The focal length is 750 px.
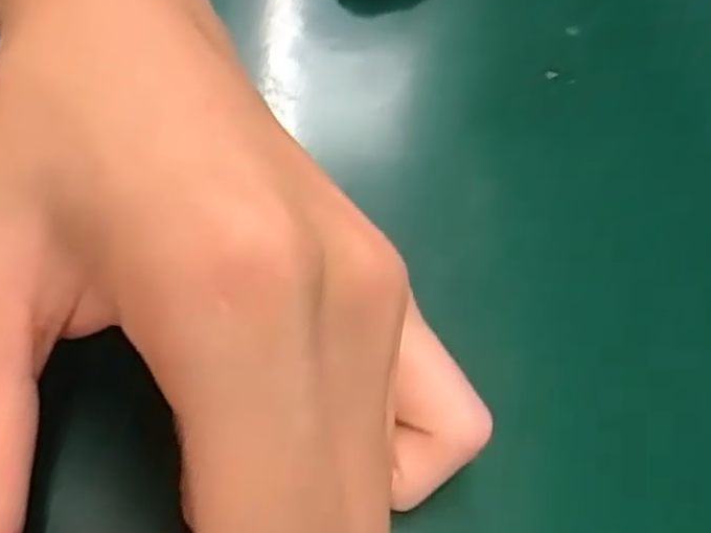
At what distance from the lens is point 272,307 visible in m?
0.10

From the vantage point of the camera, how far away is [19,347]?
0.388 feet

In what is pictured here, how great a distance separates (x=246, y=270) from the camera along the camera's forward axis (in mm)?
100

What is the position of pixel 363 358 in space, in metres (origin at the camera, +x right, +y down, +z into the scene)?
(0.000, 0.014, 0.116)

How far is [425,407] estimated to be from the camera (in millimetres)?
154

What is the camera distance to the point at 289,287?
0.10 m

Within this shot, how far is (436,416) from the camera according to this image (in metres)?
0.15

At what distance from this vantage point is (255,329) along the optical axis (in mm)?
98

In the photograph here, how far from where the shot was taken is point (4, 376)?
4.59 inches

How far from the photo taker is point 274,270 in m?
0.10
